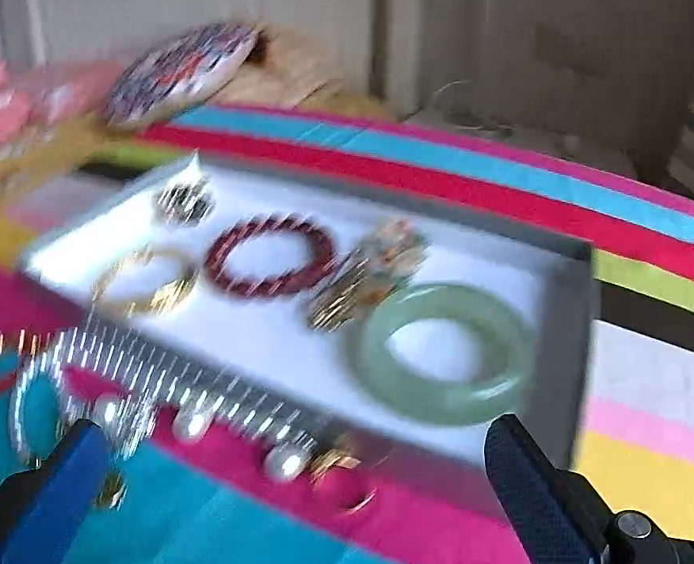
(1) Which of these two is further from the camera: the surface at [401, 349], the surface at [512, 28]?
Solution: The surface at [512, 28]
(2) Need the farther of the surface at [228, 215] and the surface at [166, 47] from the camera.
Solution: The surface at [166, 47]
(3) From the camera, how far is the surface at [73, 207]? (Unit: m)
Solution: Approx. 0.349 metres
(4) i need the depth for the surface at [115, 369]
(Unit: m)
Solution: Approx. 0.202 metres
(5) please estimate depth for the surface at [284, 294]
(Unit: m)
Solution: Approx. 0.254 metres
